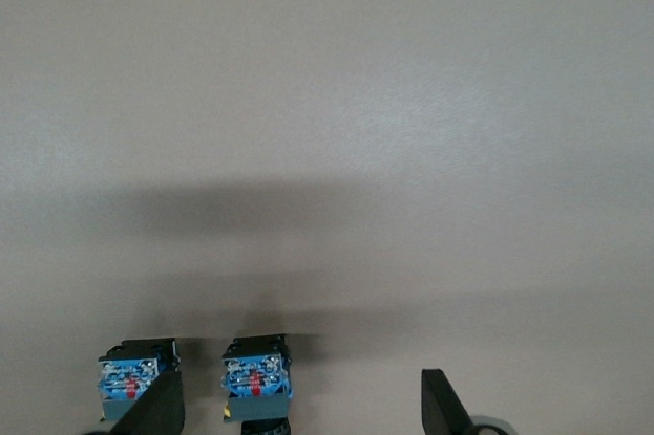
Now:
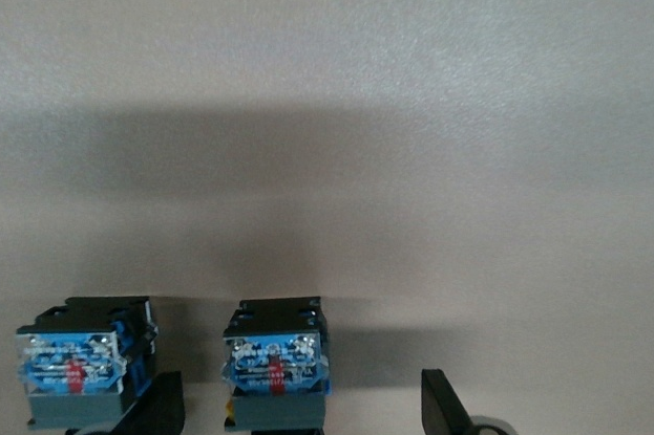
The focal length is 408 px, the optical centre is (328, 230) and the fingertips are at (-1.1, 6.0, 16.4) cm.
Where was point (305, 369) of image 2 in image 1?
[272, 378]
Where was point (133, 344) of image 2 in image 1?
[166, 368]
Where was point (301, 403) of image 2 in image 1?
[271, 400]
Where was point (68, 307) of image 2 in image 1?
[124, 345]
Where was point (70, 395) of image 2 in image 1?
[128, 400]
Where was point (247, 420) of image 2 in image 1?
[238, 414]
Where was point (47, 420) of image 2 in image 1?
[112, 418]
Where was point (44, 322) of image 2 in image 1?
[112, 354]
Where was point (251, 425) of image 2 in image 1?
[241, 417]
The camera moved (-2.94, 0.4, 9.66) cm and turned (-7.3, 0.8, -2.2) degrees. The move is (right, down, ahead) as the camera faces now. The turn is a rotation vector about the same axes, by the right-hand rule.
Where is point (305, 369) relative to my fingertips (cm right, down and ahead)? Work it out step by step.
Match in image 1: (272, 378)
Lens distortion: small
Corrected for the turn = (272, 378) rotated by (7.3, -0.8, 2.2) degrees = (264, 319)
Disparity in y = 319 - 369 = -50 px
Pixels from centre = 319 - 230 = 89 px
Depth = (focal length × move down - pixels from centre × move ahead) / disparity = (408 × 0.4 - 89 × 9.66) / (-50) = (163.2 - 859.74) / (-50) = -696.54 / (-50) = 13.9 cm
Right of the camera = (x - centre x) × depth / focal length = (305 - 328) × 13.9 / 408 = -0.8 cm
Down from the camera = (y - centre y) × depth / focal length = (369 - 230) × 13.9 / 408 = 4.7 cm
From the fingertips = (right, down, depth) - fingertips = (-0.8, 4.7, 13.9) - (-1.1, 6.0, 16.4) = (0.3, -1.3, -2.5) cm
Between the fingers? maybe
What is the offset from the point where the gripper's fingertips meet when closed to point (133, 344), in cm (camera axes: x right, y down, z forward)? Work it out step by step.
Match in image 1: (166, 368)
Lens distortion: small
Corrected for the turn = (166, 368) rotated by (7.3, -0.8, 2.2) degrees = (161, 307)
Disparity in y = 307 - 344 = -37 px
Pixels from centre = 307 - 230 = 77 px
Depth = (focal length × move down - pixels from centre × move ahead) / disparity = (408 × 0.4 - 77 × 9.66) / (-37) = (163.2 - 743.82) / (-37) = -580.62 / (-37) = 15.7 cm
Right of the camera = (x - centre x) × depth / focal length = (133 - 328) × 15.7 / 408 = -7.5 cm
Down from the camera = (y - centre y) × depth / focal length = (344 - 230) × 15.7 / 408 = 4.4 cm
From the fingertips = (right, down, depth) - fingertips = (-7.5, 4.4, 15.7) - (-1.1, 6.0, 16.4) = (-6.4, -1.6, -0.7) cm
Between the fingers? no
